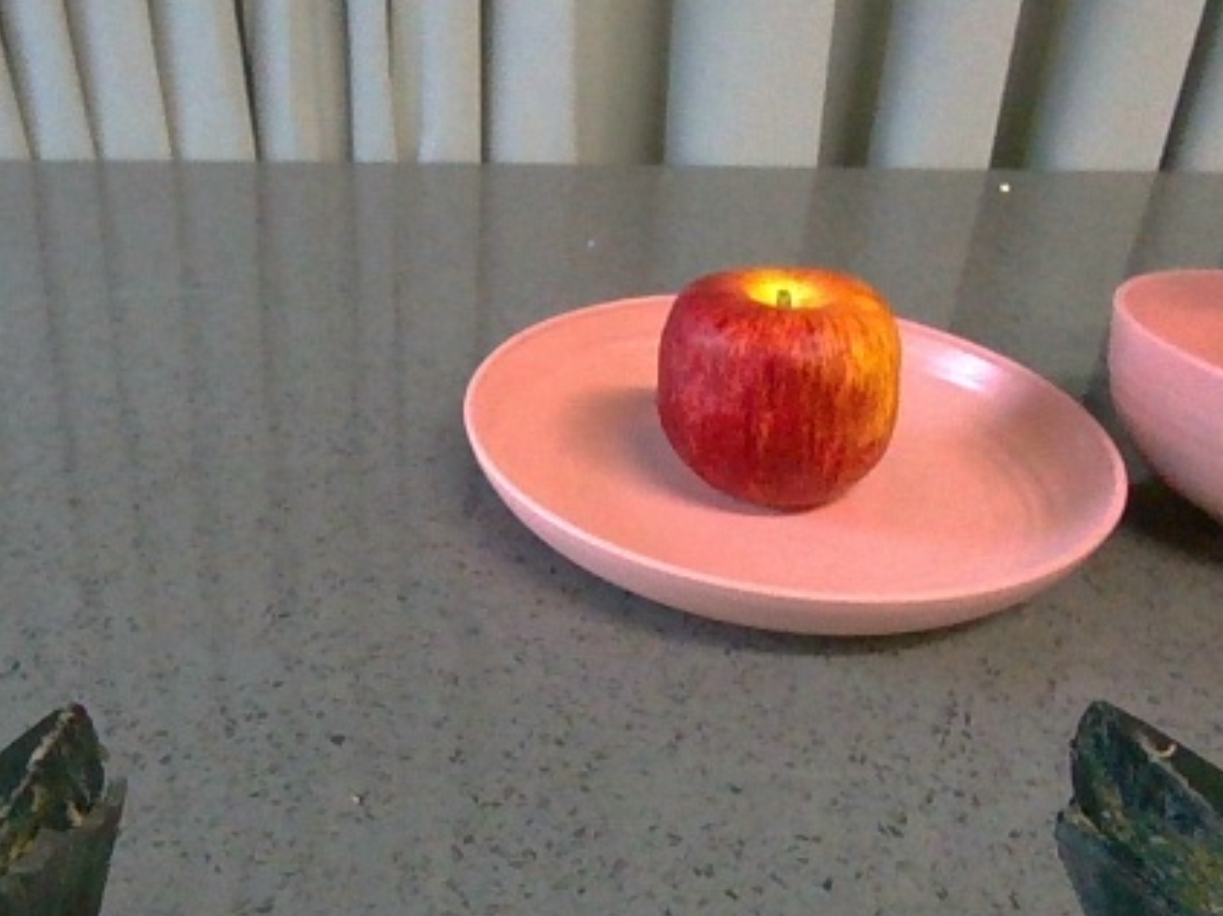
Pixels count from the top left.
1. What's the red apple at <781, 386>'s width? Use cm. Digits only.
6.7
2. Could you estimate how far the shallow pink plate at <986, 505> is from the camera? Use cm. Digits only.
34.6
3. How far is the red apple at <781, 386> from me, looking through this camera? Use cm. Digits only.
31.4
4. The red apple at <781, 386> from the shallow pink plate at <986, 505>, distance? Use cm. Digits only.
8.5
